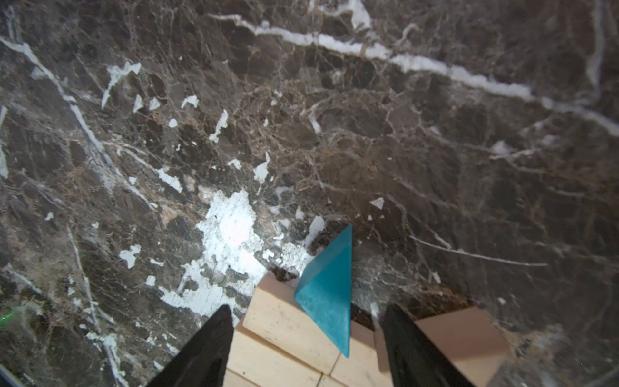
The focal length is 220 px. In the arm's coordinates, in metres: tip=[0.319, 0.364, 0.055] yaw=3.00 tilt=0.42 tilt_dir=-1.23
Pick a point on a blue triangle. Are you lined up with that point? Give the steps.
Blue triangle: pixel (323, 289)
Spot straight below the gripper: (313, 301)
Error right in the picture ≈ 0.004 m
Error up in the picture ≈ 0.006 m
Picture right, in the arm's axes = (cos(yaw), sin(yaw)) = (cos(3.00), sin(3.00)) = (-0.990, 0.141)
Picture up, in the arm's axes = (-sin(yaw), cos(yaw)) = (-0.141, -0.990)
Move = error right * picture right + error up * picture up = 0.004 * (-0.990, 0.141) + 0.006 * (-0.141, -0.990) = (-0.005, -0.005) m
Goal = tip + move = (0.319, 0.364) + (-0.005, -0.005) = (0.314, 0.359) m
Length of the move = sqrt((-0.005)^2 + (-0.005)^2) = 0.007 m
Lined up (within 0.02 m)? 0.007 < 0.02, so yes
